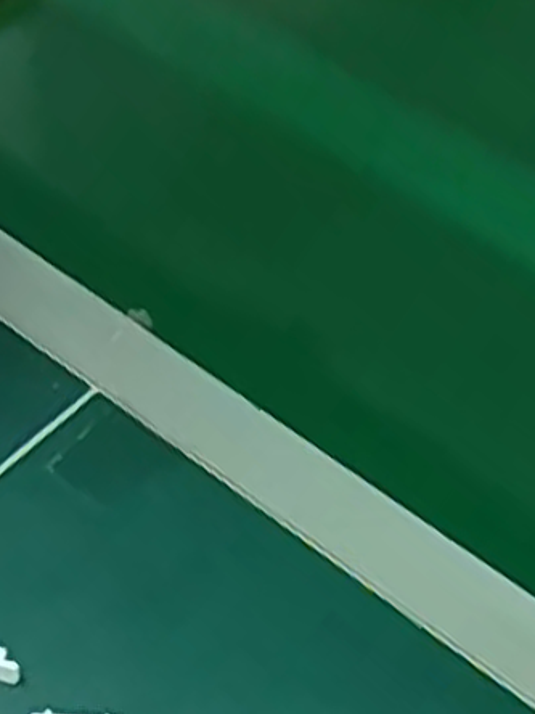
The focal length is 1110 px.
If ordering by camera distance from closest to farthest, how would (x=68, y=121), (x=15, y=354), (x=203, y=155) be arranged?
1. (x=15, y=354)
2. (x=68, y=121)
3. (x=203, y=155)

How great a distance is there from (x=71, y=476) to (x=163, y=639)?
3.56 inches

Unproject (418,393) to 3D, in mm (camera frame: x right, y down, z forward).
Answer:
(178, 44, 1313)

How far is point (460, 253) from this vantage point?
1253mm

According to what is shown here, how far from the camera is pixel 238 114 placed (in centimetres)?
114.2

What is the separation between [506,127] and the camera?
1.165 metres

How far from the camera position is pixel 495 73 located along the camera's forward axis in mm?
1120

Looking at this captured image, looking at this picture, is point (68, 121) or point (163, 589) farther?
point (68, 121)

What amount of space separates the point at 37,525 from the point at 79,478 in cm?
2.9

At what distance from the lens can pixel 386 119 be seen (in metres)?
1.145

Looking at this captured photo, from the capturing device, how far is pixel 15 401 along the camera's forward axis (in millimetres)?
493

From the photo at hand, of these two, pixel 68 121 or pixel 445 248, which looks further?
pixel 445 248

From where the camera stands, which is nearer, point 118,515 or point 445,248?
point 118,515

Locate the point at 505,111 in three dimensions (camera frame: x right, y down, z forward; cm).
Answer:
(24.2, -24.8, 115.9)

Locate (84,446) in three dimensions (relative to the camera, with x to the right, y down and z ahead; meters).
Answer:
(-0.081, 0.040, 0.488)

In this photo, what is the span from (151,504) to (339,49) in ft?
2.387

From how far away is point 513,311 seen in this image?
1.249m

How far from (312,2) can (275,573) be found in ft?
2.388

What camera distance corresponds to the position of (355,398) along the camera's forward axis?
137.1 centimetres

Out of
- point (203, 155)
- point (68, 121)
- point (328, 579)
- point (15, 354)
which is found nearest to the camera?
point (328, 579)

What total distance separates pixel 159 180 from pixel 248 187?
0.107m

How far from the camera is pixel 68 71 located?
100.6 cm

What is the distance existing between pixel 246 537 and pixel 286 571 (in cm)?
2.3
